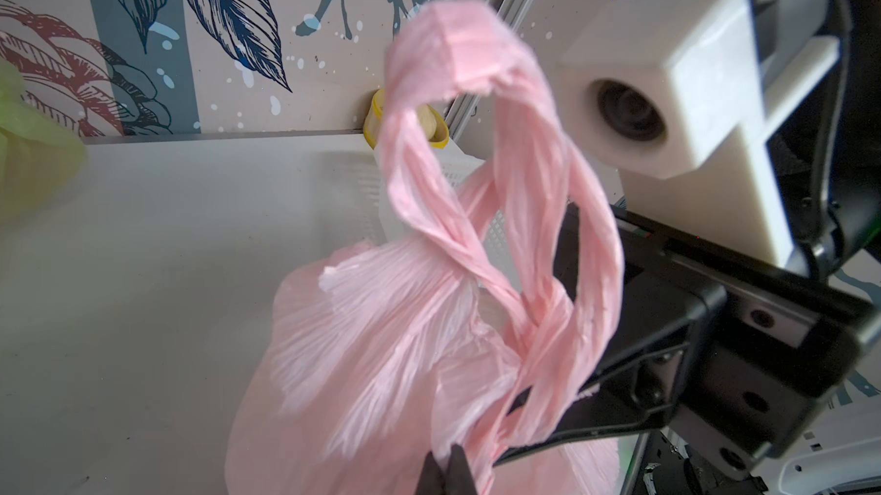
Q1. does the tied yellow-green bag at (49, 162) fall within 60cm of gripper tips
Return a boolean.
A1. true

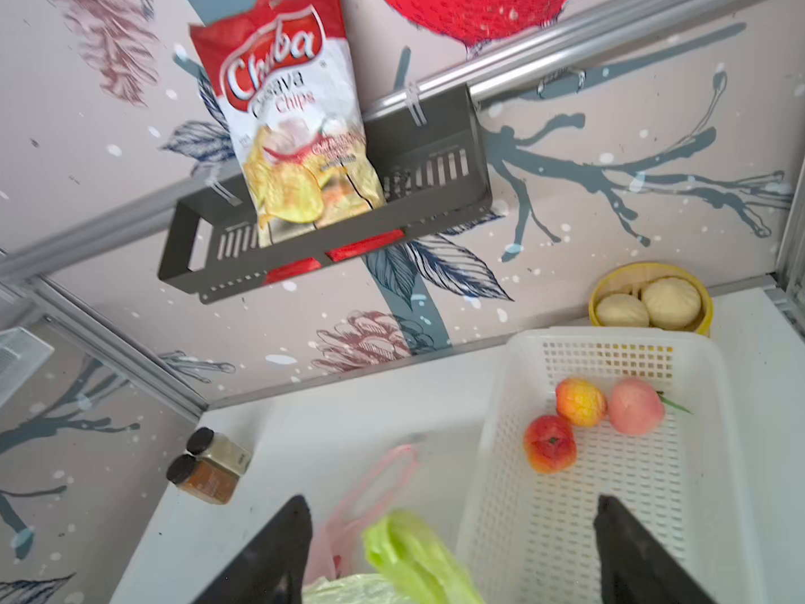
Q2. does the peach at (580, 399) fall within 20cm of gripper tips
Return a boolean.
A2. false

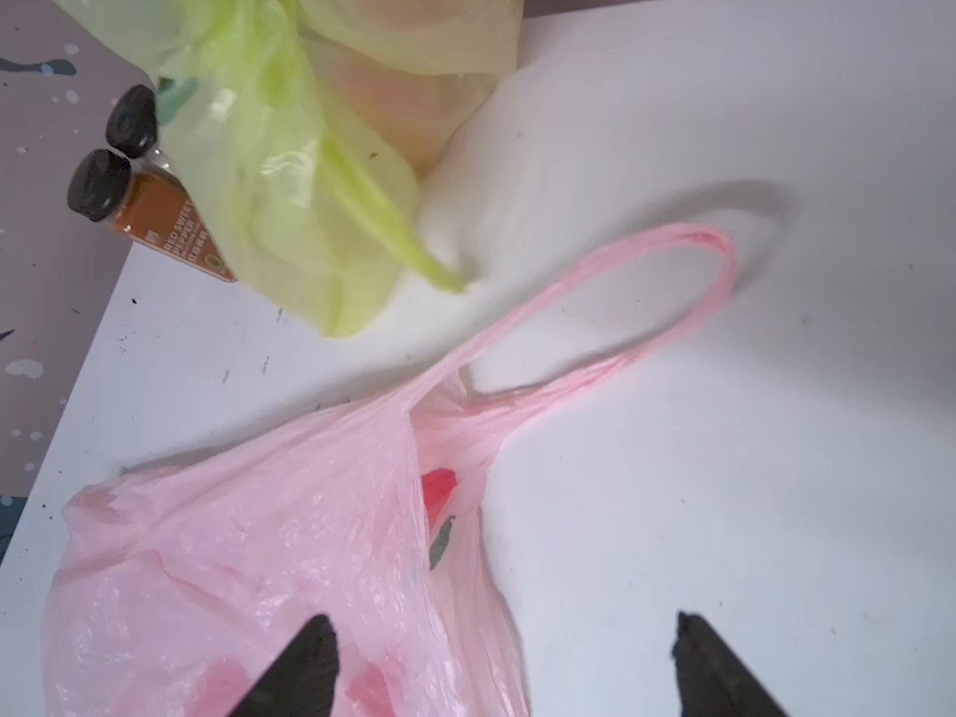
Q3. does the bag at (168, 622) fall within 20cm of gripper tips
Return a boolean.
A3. false

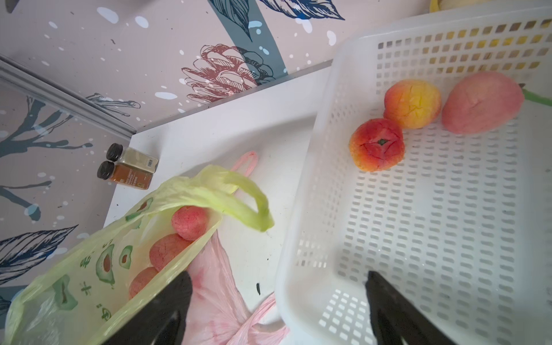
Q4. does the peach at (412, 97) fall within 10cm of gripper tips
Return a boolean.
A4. false

